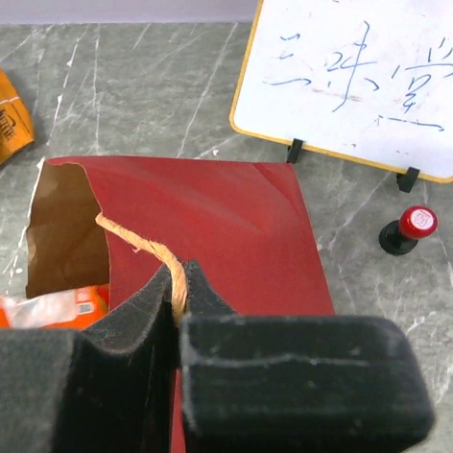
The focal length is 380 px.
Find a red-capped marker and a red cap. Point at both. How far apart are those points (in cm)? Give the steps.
Red-capped marker: at (399, 236), depth ~ 44.2 cm
Red cap: at (418, 220), depth ~ 40.2 cm
Difference in the image plane ~ 1.9 cm
Depth difference = 44.2 - 40.2 = 4.0 cm
Distance = sqrt(difference in the image plane**2 + depth difference**2) = sqrt(1.9**2 + 4.0**2) = 4.4 cm
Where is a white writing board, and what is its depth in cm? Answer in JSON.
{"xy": [376, 78], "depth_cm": 46.6}
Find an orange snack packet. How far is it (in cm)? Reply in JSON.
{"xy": [78, 308], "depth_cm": 30.4}
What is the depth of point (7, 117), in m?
0.556
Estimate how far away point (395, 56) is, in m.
0.456
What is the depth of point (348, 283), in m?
0.458
